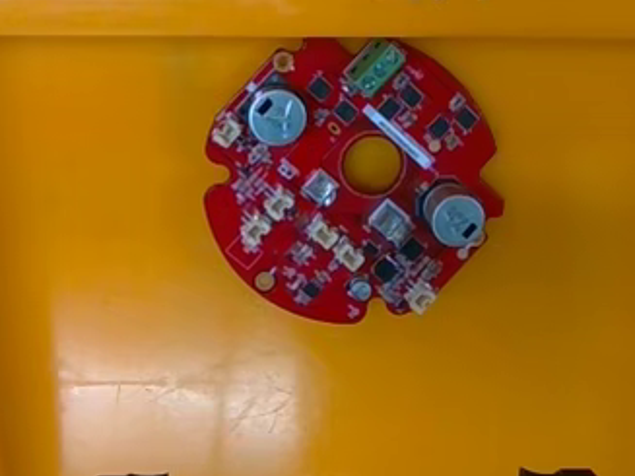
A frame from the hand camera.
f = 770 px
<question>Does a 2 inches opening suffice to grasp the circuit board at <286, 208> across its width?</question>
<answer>no</answer>
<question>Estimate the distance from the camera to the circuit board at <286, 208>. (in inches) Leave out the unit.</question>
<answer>9.4</answer>
